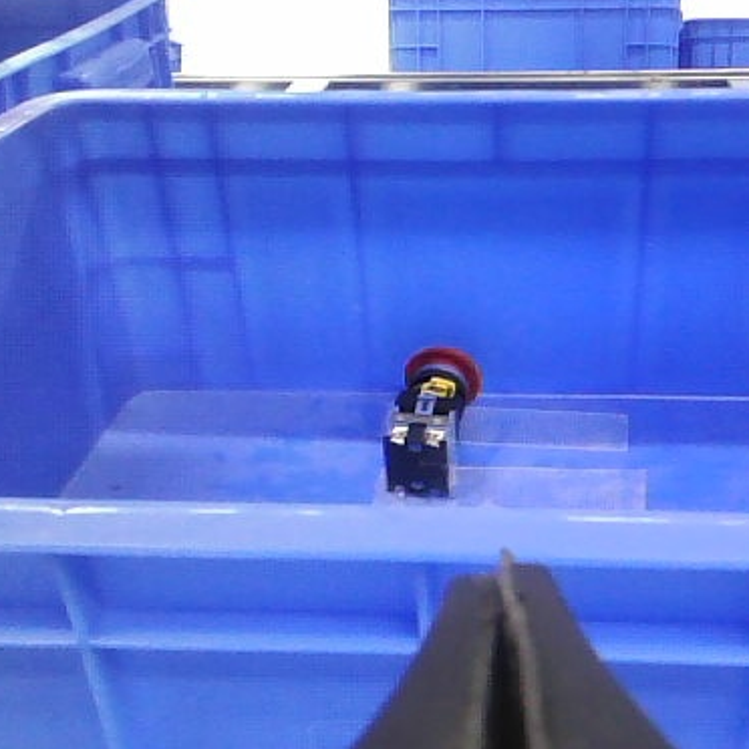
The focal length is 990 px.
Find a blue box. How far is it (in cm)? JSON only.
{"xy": [443, 29], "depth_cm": 145.3}
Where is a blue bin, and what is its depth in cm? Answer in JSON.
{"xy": [139, 588], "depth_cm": 19.5}
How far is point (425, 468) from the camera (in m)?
0.451
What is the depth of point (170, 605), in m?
0.197
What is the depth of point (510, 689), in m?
0.091
